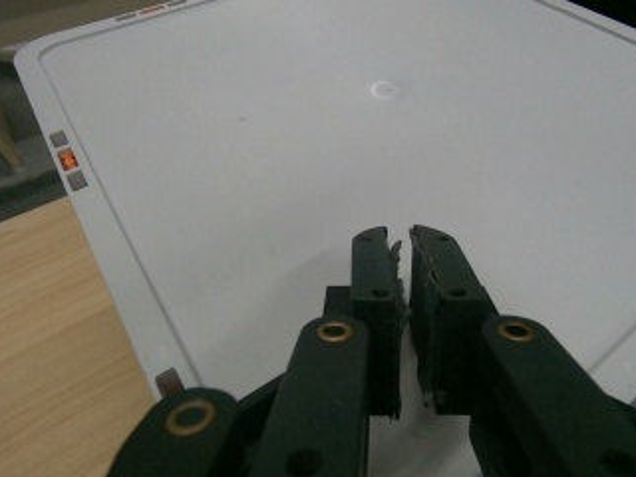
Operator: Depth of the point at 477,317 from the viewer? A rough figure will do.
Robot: 74 mm
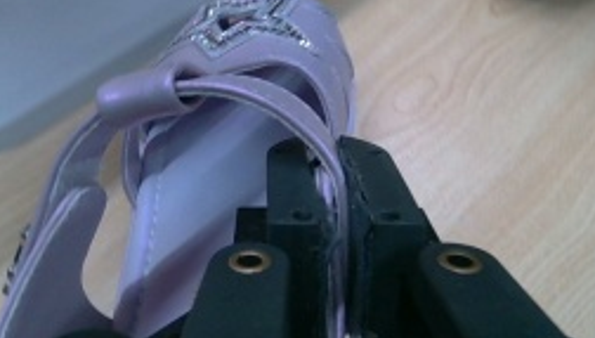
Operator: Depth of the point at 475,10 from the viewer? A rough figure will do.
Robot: 240 mm
